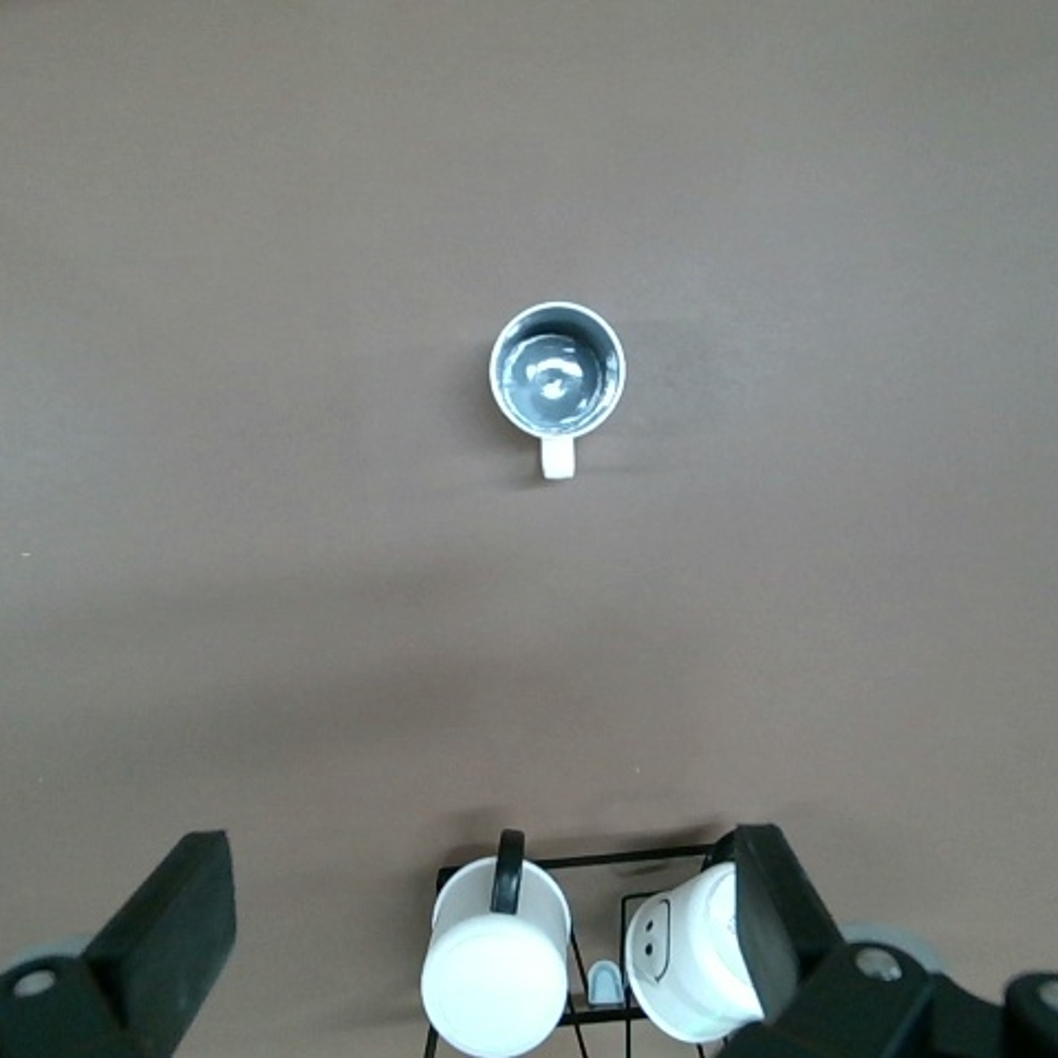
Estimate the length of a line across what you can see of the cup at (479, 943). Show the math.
Actual size ≈ 8.1 cm
Edges: (430, 941), (564, 947)
Apparent size = √((564 - 430)² + (947 - 941)²) = 134 px
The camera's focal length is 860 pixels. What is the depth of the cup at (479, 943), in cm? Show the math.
Depth = focal length · actual size / apparent size = 860 · 8.1 / 134 = 52.0 cm
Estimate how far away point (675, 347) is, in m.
0.61
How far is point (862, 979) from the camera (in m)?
0.10
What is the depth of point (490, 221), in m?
0.60
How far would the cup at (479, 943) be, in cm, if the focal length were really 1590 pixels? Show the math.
Depth = focal length · actual size / apparent size = 1590 · 8.1 / 134 = 96.1 cm
